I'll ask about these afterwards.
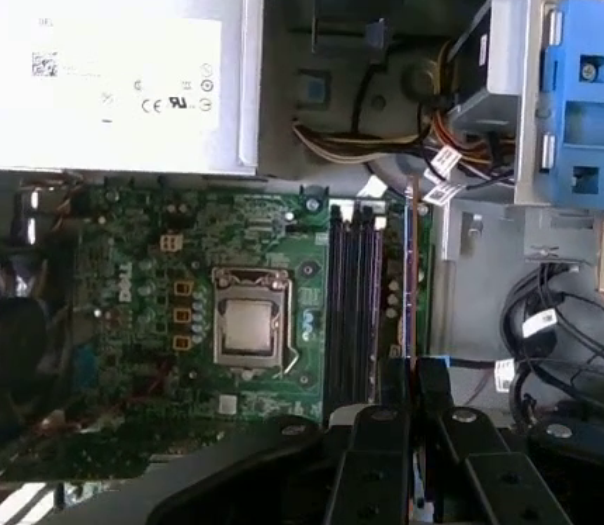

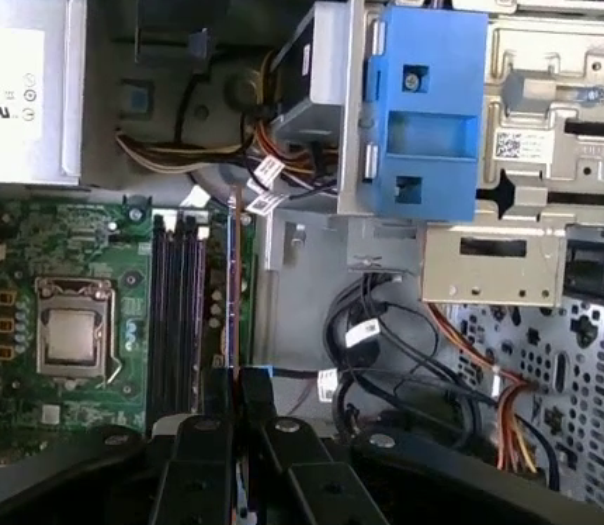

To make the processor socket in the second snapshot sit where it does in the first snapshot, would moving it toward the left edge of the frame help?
No.
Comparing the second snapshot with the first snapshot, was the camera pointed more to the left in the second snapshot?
No.
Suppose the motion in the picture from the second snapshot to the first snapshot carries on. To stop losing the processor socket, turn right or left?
Right.
